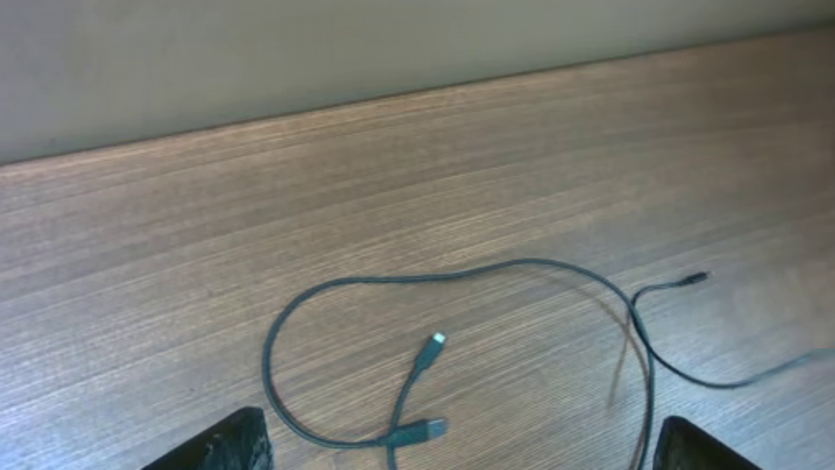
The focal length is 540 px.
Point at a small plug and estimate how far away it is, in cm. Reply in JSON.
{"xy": [419, 431], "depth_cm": 37.8}
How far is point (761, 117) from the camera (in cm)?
63.1
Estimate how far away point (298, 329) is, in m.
0.394
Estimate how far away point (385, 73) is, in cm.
48.6
